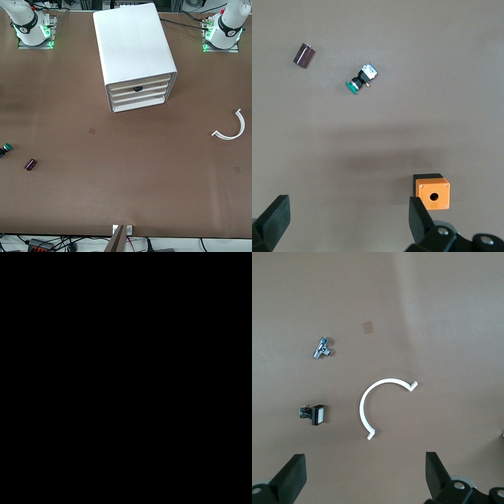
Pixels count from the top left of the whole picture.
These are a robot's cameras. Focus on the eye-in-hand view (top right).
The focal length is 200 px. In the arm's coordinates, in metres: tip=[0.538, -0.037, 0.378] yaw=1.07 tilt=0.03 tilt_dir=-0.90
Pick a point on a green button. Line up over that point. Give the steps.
Green button: pixel (362, 80)
Where the gripper would land: (360, 129)
Gap right in the image ≈ 0.007 m
Gap up in the image ≈ 0.126 m
Image right, in the arm's axes = (cos(yaw), sin(yaw)) = (cos(1.07), sin(1.07)) = (0.480, 0.877)
Image up, in the arm's axes = (-sin(yaw), cos(yaw)) = (-0.877, 0.480)
Move = gap right × image right + gap up × image up = 0.007 × (0.480, 0.877) + 0.126 × (-0.877, 0.480) = (-0.107, 0.067) m
Target = tip + move = (0.538, -0.037) + (-0.107, 0.067) = (0.431, 0.030) m
Length of the move = √((-0.107)² + 0.067²) = 0.126 m
Lined up to begin with (within 0.02 m)? 0.126 ≥ 0.02, so no
